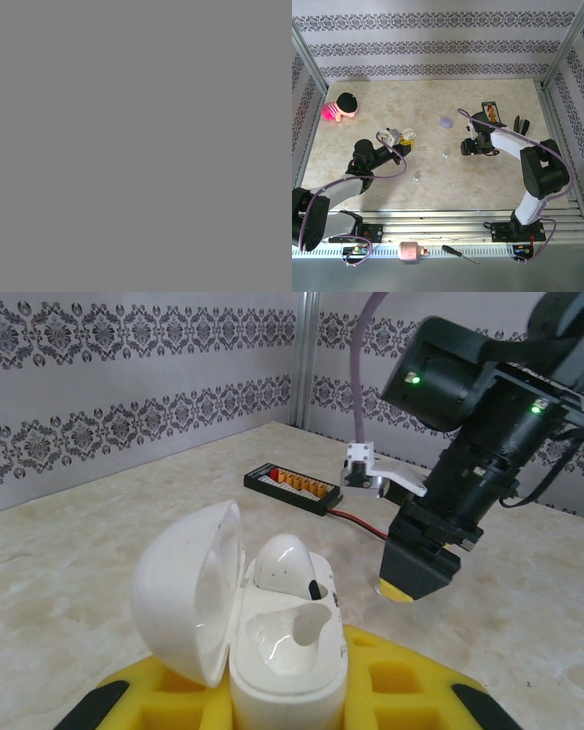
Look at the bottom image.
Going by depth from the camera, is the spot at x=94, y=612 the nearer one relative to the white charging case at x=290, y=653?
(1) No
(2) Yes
(1)
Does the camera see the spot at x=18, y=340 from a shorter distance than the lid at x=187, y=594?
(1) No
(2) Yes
(1)
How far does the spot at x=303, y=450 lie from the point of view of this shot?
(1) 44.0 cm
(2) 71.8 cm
(2)
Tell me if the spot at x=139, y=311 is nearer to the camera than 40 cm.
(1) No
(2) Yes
(1)
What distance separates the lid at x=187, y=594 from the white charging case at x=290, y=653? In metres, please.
0.022 m
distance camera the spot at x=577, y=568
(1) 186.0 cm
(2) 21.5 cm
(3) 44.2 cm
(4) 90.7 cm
(3)
